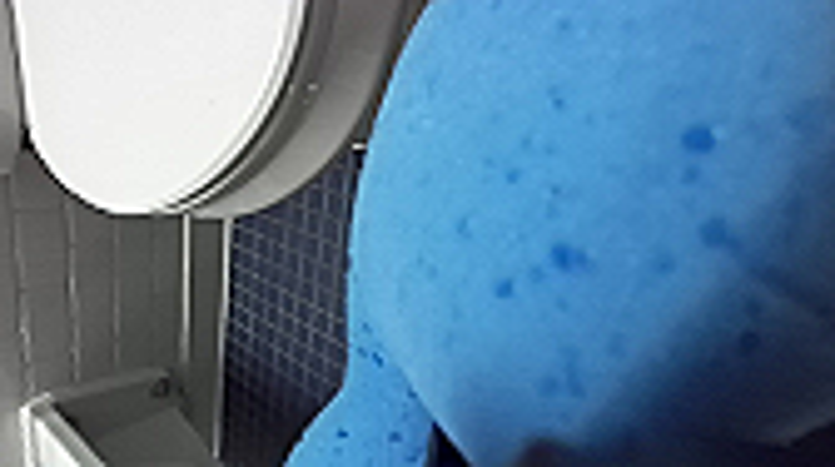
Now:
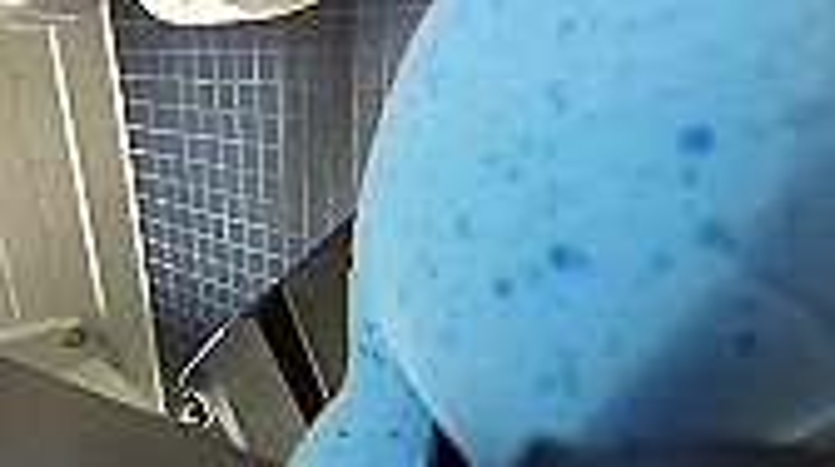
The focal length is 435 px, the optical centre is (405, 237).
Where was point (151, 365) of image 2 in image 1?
[215, 411]
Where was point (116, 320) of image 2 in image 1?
[194, 370]
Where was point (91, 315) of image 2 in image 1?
[175, 366]
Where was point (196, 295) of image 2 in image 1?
[271, 364]
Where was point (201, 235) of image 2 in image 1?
[286, 314]
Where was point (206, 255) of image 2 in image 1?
[287, 332]
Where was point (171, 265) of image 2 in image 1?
[251, 331]
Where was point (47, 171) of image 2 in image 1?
[164, 240]
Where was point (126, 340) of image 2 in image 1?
[199, 389]
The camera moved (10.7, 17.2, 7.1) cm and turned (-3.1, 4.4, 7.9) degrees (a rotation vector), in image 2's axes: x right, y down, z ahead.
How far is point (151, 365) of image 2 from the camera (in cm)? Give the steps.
Same point in image 1: (215, 411)
Lens distortion: small
With the camera's turn undone = (215, 411) rotated by (3.1, -4.4, -7.9) degrees = (203, 417)
Shift in x = 203 - 151 = 52 px
Pixels from centre = 203 - 405 = -202 px
Depth = (focal length * move right - pixels from centre * move ahead) / shift = (435 * 10.7 - (-202) * 7.1) / 52 = (4654.5 - (-1434.2)) / 52 = 6088.7 / 52 = 117.1 cm
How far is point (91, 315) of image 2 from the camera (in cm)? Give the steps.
Same point in image 1: (175, 366)
Lens distortion: small
With the camera's turn undone = (175, 366) rotated by (3.1, -4.4, -7.9) degrees = (154, 379)
Shift in y = 379 - 315 = 64 px
Pixels from centre = 379 - 237 = 142 px
Depth = (focal length * move down - pixels from centre * move ahead) / shift = (435 * 17.2 - 142 * 7.1) / 64 = (7482 - 1008.2) / 64 = 6473.8 / 64 = 101.2 cm
